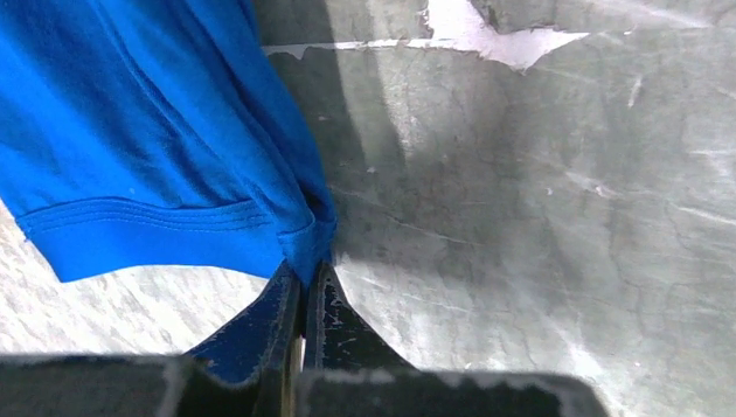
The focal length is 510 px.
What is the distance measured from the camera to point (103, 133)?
159 mm

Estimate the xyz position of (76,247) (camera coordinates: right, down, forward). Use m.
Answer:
(-0.119, 0.016, 0.197)

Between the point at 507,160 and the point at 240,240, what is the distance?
8.9 centimetres

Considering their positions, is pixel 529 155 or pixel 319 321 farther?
pixel 529 155

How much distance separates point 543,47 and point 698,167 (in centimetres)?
4.0

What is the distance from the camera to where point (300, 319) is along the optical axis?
0.10 meters

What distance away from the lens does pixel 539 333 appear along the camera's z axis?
14.1cm

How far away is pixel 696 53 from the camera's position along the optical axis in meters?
0.10

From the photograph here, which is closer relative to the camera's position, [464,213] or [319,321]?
[319,321]

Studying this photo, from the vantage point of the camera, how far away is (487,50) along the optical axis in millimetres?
114

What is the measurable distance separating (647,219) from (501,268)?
36 millimetres

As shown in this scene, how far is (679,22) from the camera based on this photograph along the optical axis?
3.83 inches

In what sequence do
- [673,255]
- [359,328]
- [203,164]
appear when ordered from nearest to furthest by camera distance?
[359,328] < [673,255] < [203,164]

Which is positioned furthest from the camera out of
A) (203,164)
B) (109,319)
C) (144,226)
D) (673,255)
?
(109,319)

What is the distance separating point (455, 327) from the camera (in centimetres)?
15.2

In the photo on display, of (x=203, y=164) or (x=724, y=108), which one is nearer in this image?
(x=724, y=108)

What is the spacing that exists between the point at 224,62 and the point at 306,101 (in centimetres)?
2.4

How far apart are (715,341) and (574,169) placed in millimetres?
52

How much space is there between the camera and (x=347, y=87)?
0.432 feet

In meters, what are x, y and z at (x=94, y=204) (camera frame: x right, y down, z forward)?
(-0.104, -0.001, 0.183)

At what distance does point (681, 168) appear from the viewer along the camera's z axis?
10.8 cm

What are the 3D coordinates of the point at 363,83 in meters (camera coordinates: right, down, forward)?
(-0.001, -0.032, 0.129)

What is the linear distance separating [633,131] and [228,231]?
0.12m
